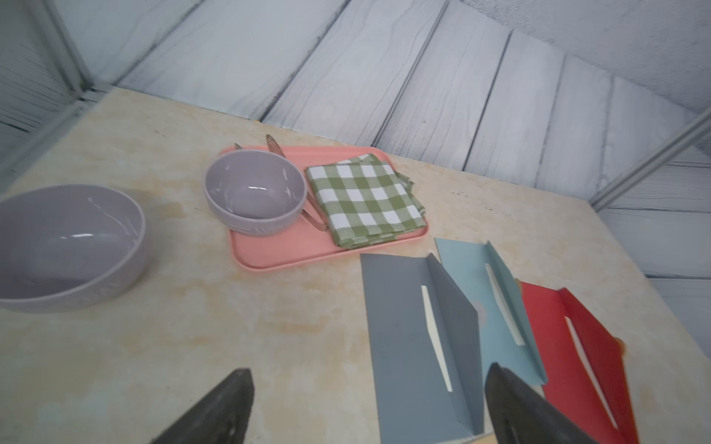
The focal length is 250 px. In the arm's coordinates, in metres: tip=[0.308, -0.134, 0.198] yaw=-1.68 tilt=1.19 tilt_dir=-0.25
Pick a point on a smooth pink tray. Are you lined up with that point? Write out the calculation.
Smooth pink tray: at (292, 254)
Going straight down, the gripper lands at: (298, 423)
Error right in the image ≈ -0.035 m
Error up in the image ≈ 0.167 m
Image right, in the arm's axes = (cos(yaw), sin(yaw)) = (cos(-1.68), sin(-1.68)) = (-0.109, -0.994)
Image up, in the arm's axes = (-sin(yaw), cos(yaw)) = (0.994, -0.109)
Move = error right × image right + error up × image up = -0.035 × (-0.109, -0.994) + 0.167 × (0.994, -0.109) = (0.170, 0.017) m
Goal = tip + move = (0.308, -0.134) + (0.170, 0.017) = (0.478, -0.117) m
Length of the move = √(0.170² + 0.017²) = 0.171 m
Lined up (within 0.02 m)? 0.171 ≥ 0.02, so no
